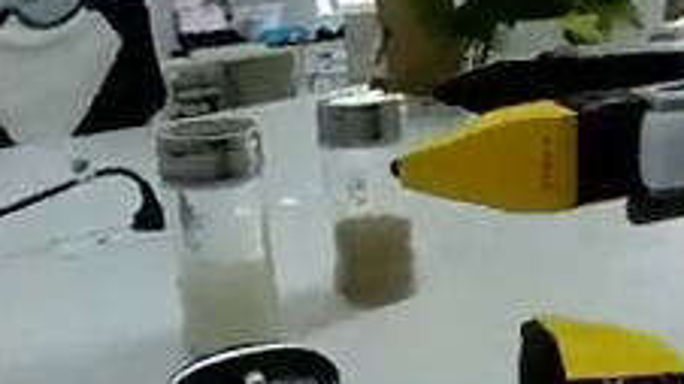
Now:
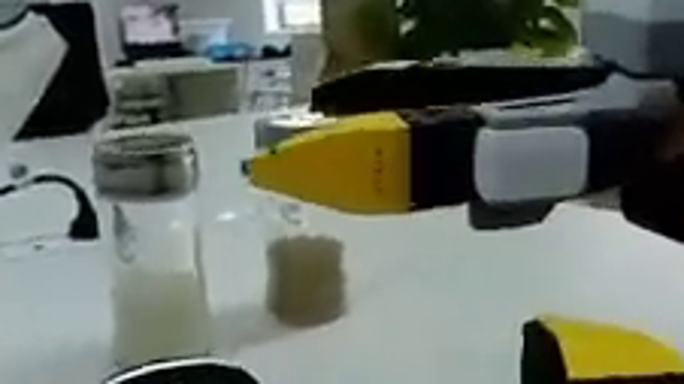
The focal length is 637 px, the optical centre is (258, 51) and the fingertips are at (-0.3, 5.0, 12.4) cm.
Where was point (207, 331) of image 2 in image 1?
[276, 316]
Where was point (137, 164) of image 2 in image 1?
[200, 151]
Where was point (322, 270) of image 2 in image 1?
[389, 249]
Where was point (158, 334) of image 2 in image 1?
[227, 321]
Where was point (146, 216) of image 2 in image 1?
[211, 203]
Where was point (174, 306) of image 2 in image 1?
[241, 293]
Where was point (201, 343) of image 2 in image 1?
[271, 328]
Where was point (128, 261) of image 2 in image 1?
[194, 249]
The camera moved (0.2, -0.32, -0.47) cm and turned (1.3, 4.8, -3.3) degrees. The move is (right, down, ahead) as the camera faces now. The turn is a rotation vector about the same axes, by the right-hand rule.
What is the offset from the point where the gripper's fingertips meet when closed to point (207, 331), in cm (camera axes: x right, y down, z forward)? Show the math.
Match in image 1: (276, 316)
Lens distortion: too large to triangulate
Estimated depth ≈ 32.3 cm
Right of the camera ≈ -2.8 cm
Down from the camera ≈ 15.3 cm
From the fingertips = (right, down, depth) - fingertips = (-2.8, 15.3, 32.3) - (-0.3, 5.0, 12.4) = (-2.5, 10.3, 19.9) cm
Between the fingers? no
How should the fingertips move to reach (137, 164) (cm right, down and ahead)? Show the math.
Match in image 1: (200, 151)
Lens distortion: small
With the camera's turn undone = (200, 151) rotated by (-1.3, -4.8, 3.3) degrees = (139, 162)
Shift in x = 139 - 137 = 2 px, too small to triangulate
Estimated depth ≈ 29.9 cm
Right of the camera ≈ -5.8 cm
Down from the camera ≈ 5.5 cm
From the fingertips = (right, down, depth) - fingertips = (-5.8, 5.5, 29.9) - (-0.3, 5.0, 12.4) = (-5.5, 0.5, 17.5) cm
Between the fingers? no
